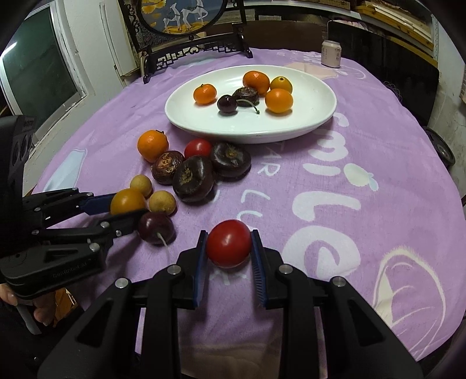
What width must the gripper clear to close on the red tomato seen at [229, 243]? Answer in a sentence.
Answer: The true width of the red tomato seen at [229, 243] is 0.027 m.
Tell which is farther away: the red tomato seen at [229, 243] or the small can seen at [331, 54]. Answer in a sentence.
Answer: Between the red tomato seen at [229, 243] and the small can seen at [331, 54], the more distant from the lens is the small can.
